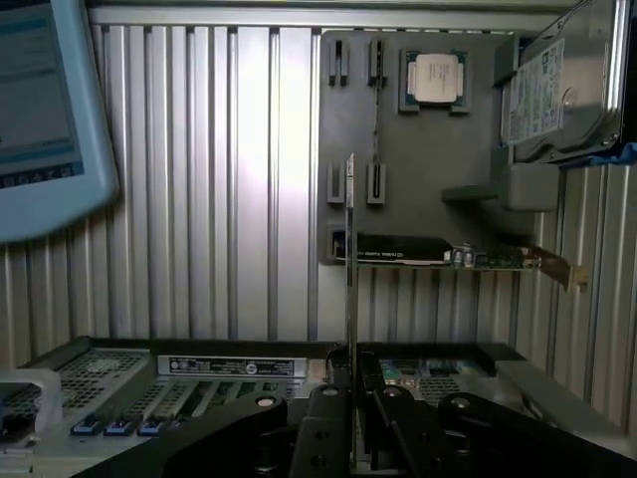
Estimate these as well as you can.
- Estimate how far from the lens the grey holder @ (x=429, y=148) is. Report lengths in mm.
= 361
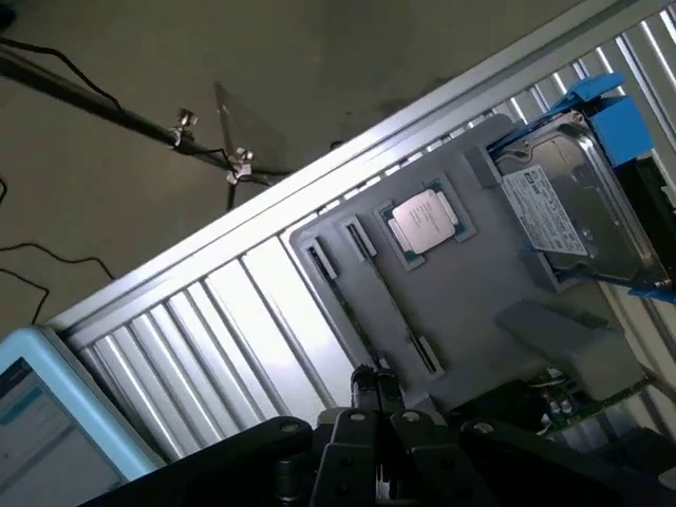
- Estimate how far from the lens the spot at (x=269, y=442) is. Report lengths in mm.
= 94
